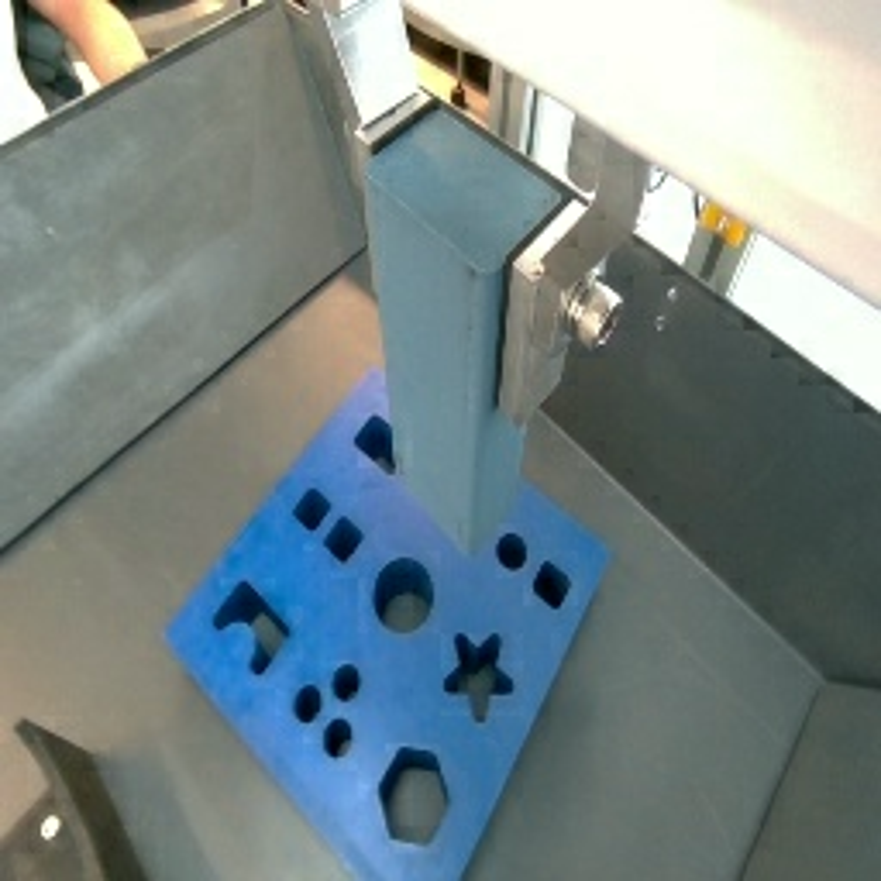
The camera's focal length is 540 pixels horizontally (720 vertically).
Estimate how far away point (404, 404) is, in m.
0.162
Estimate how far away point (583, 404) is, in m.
0.465
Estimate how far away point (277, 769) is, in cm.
32.5
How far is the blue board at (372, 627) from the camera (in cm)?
34.6
